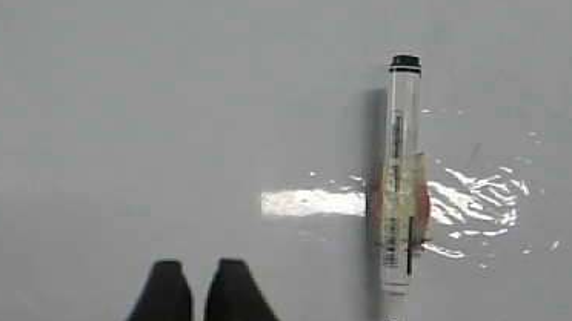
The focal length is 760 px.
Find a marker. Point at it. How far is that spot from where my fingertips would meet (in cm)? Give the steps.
Where the fingertips would meet: pixel (198, 315), depth ≈ 11.6 cm
Marker: pixel (403, 175), depth ≈ 36.7 cm
Forward = object depth - fingertip depth = 36.7 - 11.6 = 25.1 cm
Right of the fingertips ≈ 9.9 cm
Down from the fingertips ≈ 0.4 cm
Total distance = √(forward² + right² + down²) = √(25.1² + 9.9² + 0.4²) = 27.0 cm
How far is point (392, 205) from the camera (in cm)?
36.7
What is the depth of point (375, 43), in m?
0.40
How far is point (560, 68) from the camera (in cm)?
40.1
